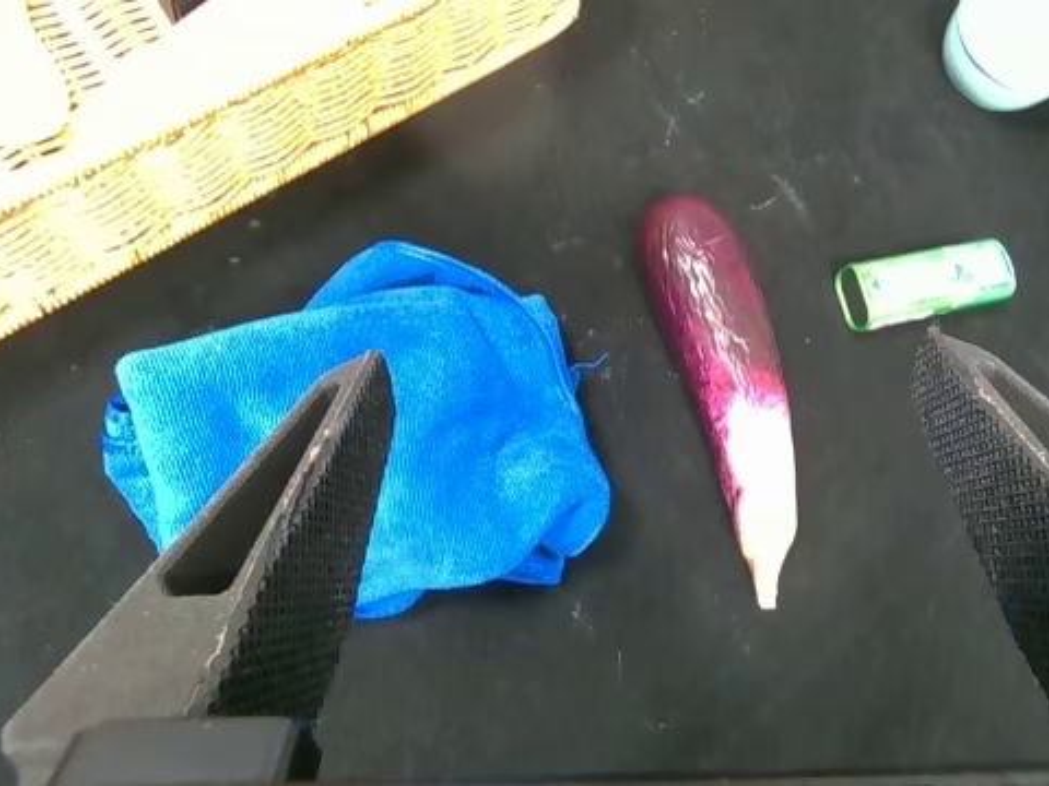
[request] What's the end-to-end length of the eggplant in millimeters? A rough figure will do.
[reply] 150 millimeters
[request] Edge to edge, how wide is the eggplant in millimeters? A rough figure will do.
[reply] 35 millimeters
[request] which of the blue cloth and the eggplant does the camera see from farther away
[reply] the eggplant
